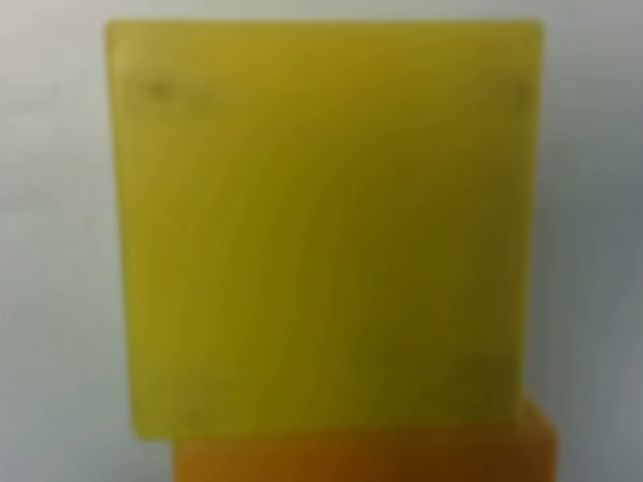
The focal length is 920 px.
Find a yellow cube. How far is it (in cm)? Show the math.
Location: (323, 178)
Opposite edges: (122, 229), (530, 229)
Span in pixels = 530 - 122 = 408 px
Actual span: about 3.9 cm
Depth = focal length * actual span / span in pixels = 920 * 3.9 / 408 = 8.8 cm
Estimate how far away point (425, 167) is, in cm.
8.7
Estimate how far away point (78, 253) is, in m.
0.119
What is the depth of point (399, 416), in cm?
9.3
